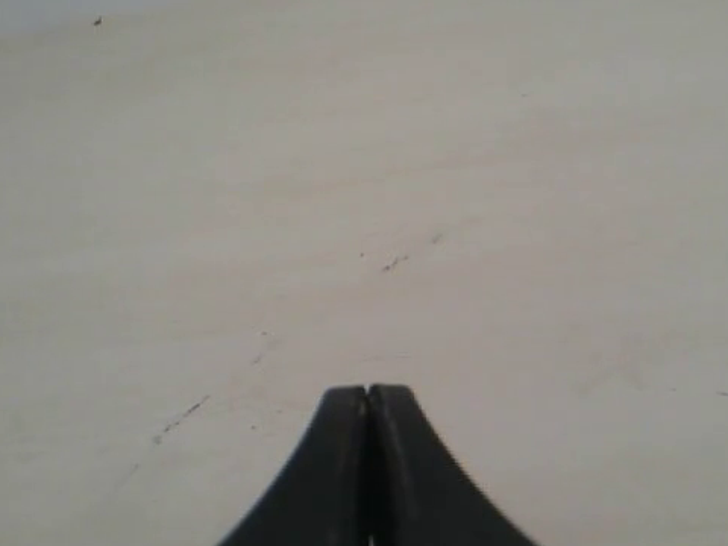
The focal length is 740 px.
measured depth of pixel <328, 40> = 0.54 m
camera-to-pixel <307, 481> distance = 0.09 m
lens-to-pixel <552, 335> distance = 0.31 m
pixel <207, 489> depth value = 0.29 m
